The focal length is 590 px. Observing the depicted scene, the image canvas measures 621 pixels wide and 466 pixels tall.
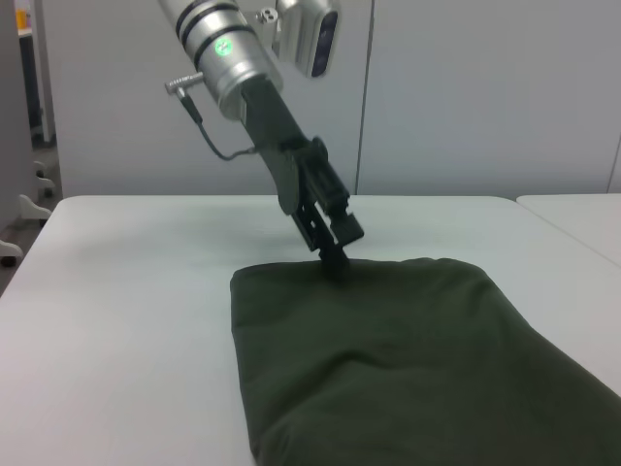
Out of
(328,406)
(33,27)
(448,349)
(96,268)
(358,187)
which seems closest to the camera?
(328,406)

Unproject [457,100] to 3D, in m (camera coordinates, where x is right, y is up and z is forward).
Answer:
(0.199, 0.188, 0.828)

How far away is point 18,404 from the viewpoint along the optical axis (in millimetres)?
358

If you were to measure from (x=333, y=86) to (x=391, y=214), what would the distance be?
0.20 meters

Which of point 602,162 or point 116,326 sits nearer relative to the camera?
point 116,326

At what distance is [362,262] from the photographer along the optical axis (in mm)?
569

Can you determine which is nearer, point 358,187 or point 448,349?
point 448,349

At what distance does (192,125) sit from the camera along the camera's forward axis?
30.59 inches

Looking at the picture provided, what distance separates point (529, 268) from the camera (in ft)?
1.97

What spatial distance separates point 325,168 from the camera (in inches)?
19.45

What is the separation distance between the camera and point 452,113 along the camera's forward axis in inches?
32.84

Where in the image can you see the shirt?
(408, 360)

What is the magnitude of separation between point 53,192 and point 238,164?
244.4cm

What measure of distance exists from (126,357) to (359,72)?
1.726 feet

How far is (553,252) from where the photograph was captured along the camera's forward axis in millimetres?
640

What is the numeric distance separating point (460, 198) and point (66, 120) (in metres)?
0.53

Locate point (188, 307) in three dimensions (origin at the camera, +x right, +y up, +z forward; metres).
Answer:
(-0.104, -0.059, 0.483)

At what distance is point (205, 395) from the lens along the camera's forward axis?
37.7cm
